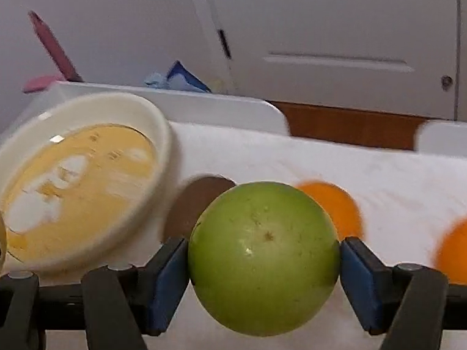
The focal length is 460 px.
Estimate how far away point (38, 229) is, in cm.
35.7
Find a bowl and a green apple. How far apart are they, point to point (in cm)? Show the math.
Bowl: at (66, 124), depth ≈ 44.3 cm
Green apple: at (263, 254), depth ≈ 12.0 cm
Difference across the image ≈ 20.7 cm
Depth difference = 44.3 − 12.0 = 32.3 cm
Total distance = √(difference across the image² + depth difference²) = √(20.7² + 32.3²) = 38.4 cm
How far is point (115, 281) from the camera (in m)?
0.092
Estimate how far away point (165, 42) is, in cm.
136.6
